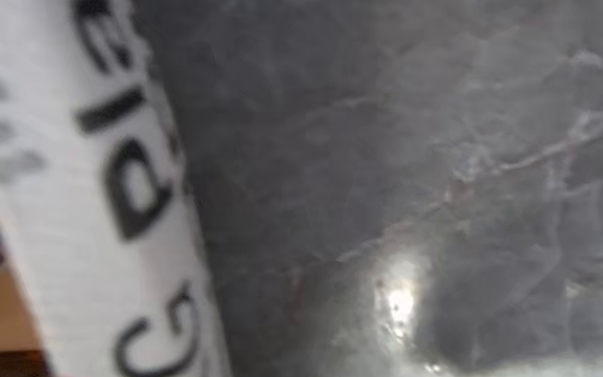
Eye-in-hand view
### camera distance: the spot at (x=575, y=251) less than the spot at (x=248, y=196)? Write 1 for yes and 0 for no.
1

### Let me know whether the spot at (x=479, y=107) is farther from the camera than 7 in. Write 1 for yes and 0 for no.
0

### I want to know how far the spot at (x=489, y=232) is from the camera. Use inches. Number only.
3.5

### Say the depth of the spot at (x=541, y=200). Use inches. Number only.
3.3

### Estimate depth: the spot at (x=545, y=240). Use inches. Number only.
3.3

